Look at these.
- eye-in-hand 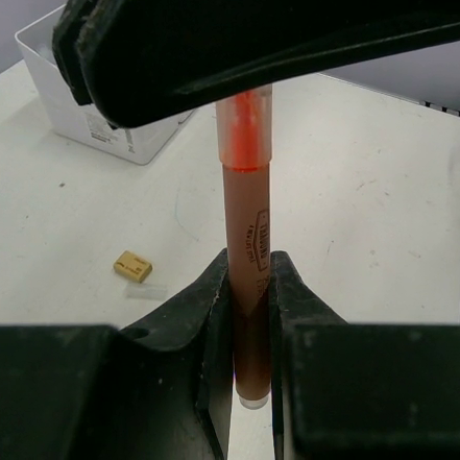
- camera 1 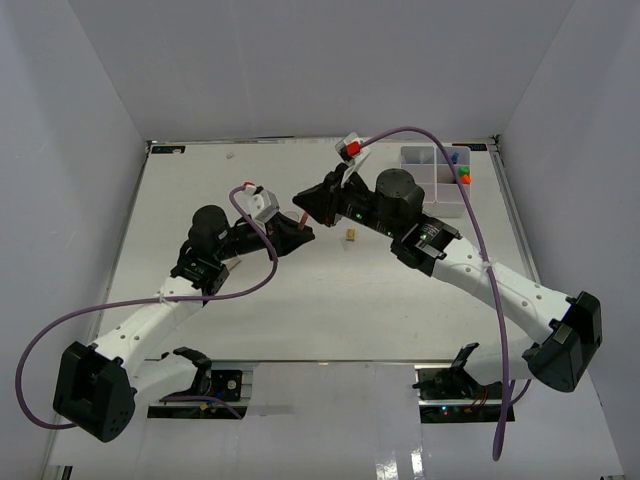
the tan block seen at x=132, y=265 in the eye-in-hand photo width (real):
3.6 cm.
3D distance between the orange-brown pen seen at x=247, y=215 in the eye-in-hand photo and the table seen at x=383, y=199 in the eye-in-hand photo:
46.5 cm.
